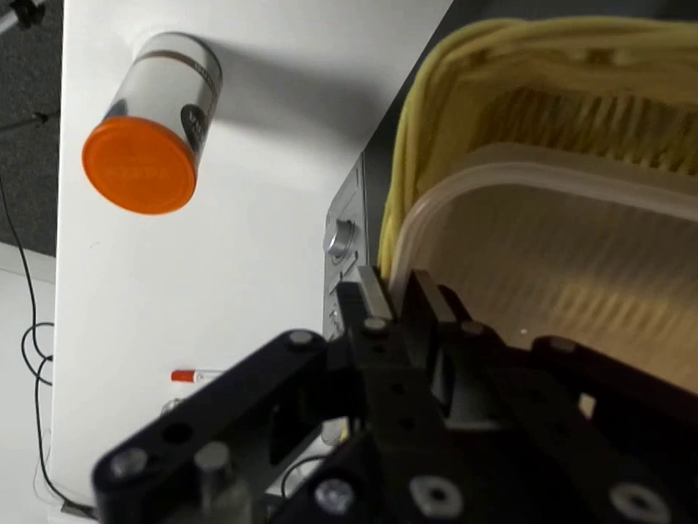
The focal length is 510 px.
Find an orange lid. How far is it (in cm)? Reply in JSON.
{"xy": [138, 158], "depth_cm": 33.6}
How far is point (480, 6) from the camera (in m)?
0.314
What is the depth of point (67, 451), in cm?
110.7
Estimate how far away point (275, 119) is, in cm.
45.6
